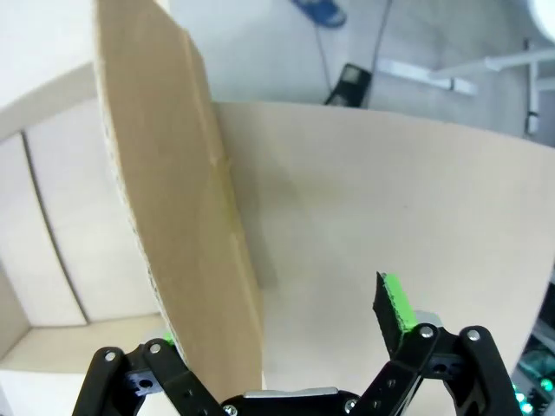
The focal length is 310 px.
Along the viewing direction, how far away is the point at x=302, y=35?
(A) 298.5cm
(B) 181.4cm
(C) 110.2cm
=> C
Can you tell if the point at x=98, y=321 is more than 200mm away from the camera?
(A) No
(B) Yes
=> B
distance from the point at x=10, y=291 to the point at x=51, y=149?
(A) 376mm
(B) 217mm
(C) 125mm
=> B
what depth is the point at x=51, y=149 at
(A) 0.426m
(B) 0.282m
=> B
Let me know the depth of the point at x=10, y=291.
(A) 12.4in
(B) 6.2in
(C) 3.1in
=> A
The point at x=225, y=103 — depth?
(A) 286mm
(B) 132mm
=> A
